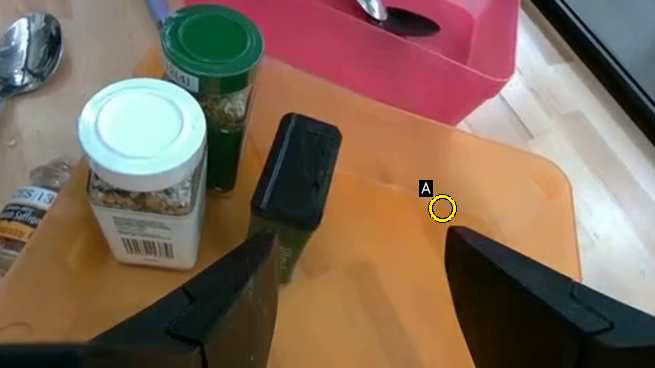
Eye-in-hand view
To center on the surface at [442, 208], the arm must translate right.
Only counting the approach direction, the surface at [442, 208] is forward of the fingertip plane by 191 mm.
